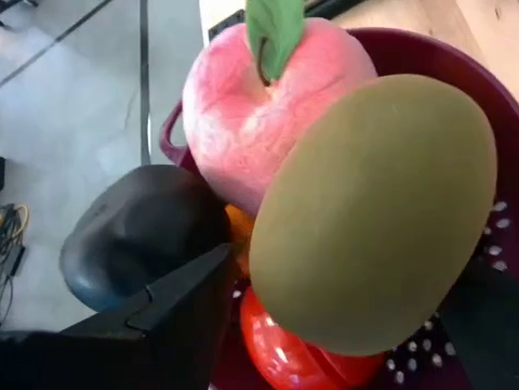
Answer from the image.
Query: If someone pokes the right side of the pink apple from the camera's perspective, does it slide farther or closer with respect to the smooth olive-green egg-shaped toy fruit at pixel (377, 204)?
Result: Farther
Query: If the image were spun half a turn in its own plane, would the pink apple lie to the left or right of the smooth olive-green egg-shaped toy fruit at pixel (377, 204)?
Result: Right
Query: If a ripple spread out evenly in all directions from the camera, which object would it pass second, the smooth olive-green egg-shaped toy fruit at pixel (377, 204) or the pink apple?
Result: The pink apple
